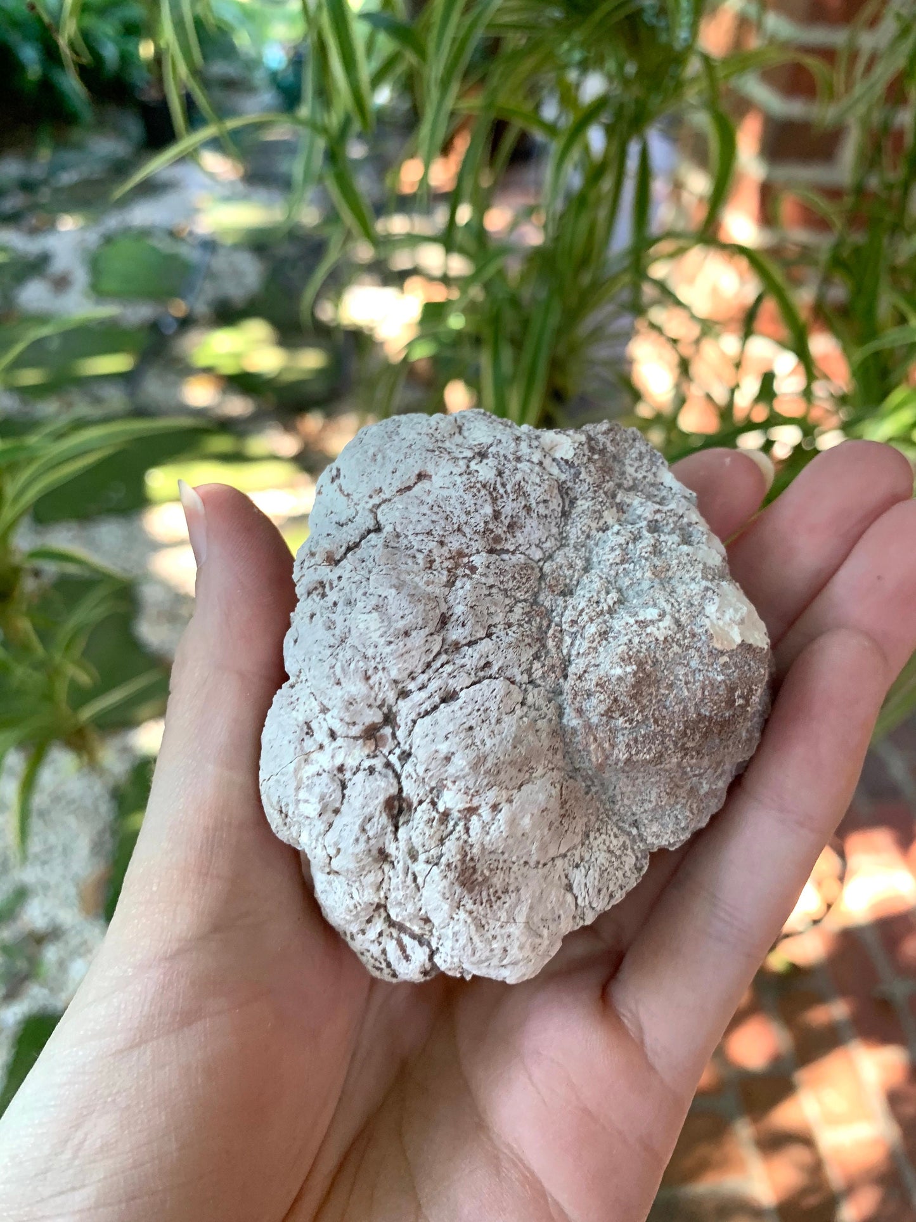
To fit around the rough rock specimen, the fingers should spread 7 cm.
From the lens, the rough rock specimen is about 18 cm away.
